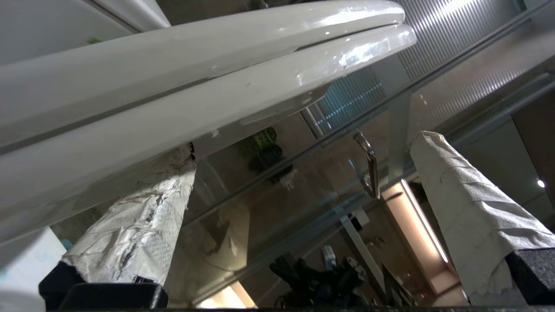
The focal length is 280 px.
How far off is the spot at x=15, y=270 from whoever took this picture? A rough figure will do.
Around 349 millimetres
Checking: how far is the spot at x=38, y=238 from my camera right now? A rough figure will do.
Around 398 millimetres
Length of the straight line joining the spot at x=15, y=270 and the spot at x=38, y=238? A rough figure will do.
Around 58 millimetres
